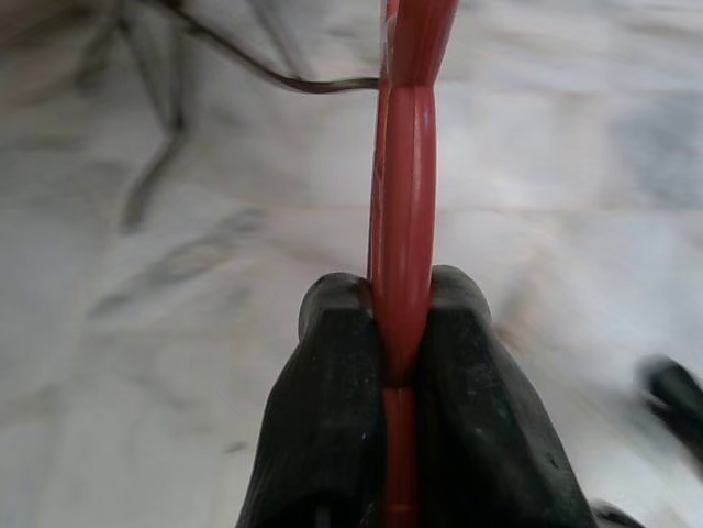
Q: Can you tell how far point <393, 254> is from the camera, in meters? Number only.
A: 0.070
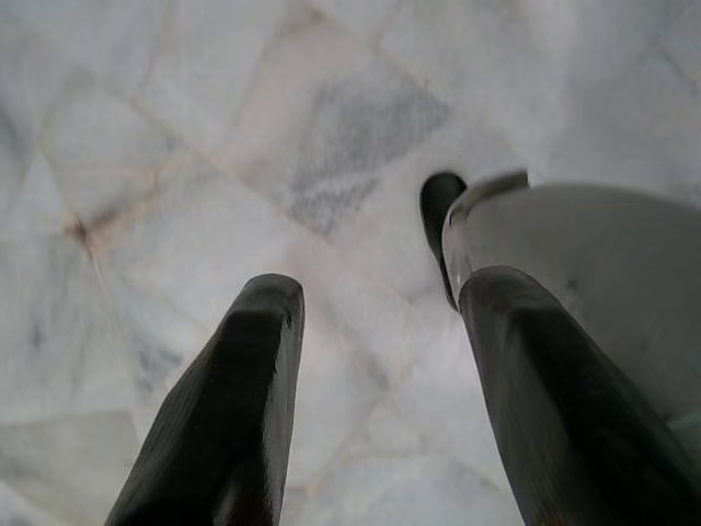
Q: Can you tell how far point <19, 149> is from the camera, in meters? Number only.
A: 0.683
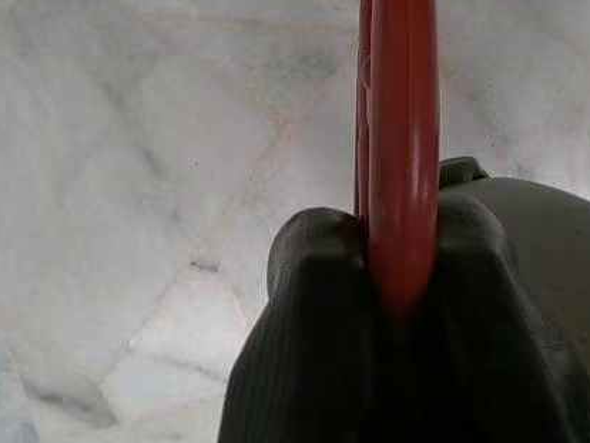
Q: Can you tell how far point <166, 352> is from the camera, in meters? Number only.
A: 0.678
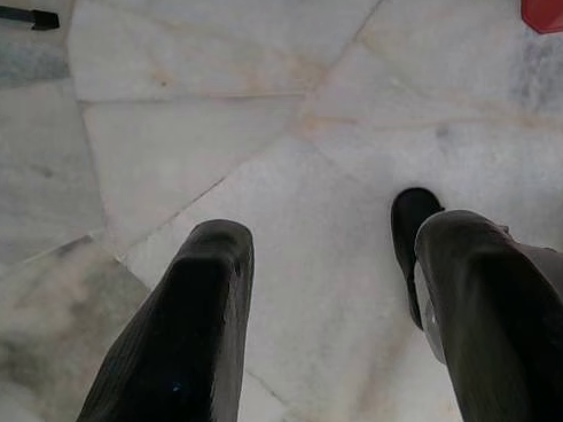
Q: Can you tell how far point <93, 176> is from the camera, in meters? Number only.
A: 0.714
